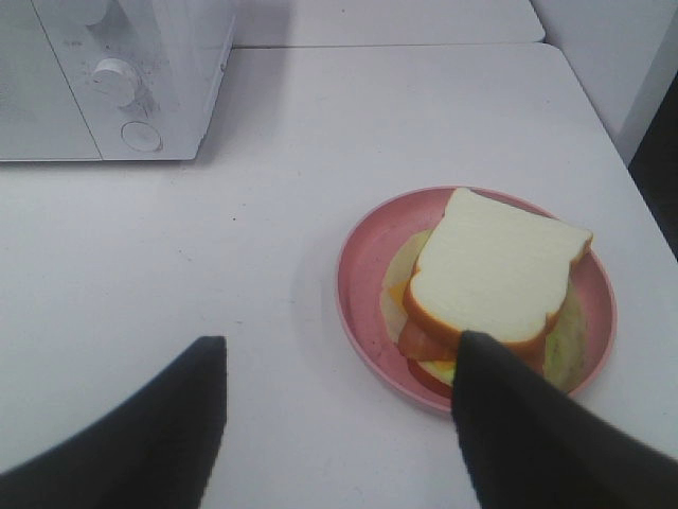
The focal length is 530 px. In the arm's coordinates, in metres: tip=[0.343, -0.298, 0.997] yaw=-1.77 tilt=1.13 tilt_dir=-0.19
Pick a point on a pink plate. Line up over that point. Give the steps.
Pink plate: at (346, 286)
Where the gripper would land: below the picture
Offset right in the picture: about 0.008 m
Offset up in the picture: about 0.205 m
Picture right, in the arm's axes = (cos(yaw), sin(yaw)) = (cos(-1.77), sin(-1.77)) = (-0.198, -0.980)
Picture up, in the arm's axes = (-sin(yaw), cos(yaw)) = (0.980, -0.198)
Move = offset right * picture right + offset up * picture up = 0.008 * (-0.198, -0.980) + 0.205 * (0.980, -0.198) = (0.199, -0.048) m
Target = tip + move = (0.343, -0.298) + (0.199, -0.048) = (0.542, -0.346) m
Distance to move = sqrt(0.199^2 + (-0.048)^2) = 0.205 m
Lined up already (within 0.02 m)? 0.205 >= 0.02, so no
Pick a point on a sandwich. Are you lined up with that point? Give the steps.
Sandwich: at (492, 286)
Where the gripper would land: below the picture
Offset right in the picture: about 0.107 m
Offset up in the picture: about 0.167 m
Picture right, in the arm's axes = (cos(yaw), sin(yaw)) = (cos(-1.77), sin(-1.77)) = (-0.198, -0.980)
Picture up, in the arm's axes = (-sin(yaw), cos(yaw)) = (0.980, -0.198)
Move = offset right * picture right + offset up * picture up = 0.107 * (-0.198, -0.980) + 0.167 * (0.980, -0.198) = (0.142, -0.138) m
Target = tip + move = (0.343, -0.298) + (0.142, -0.138) = (0.485, -0.436) m
Distance to move = sqrt(0.142^2 + (-0.138)^2) = 0.198 m
Lined up (within 0.02 m)? 0.198 >= 0.02, so no
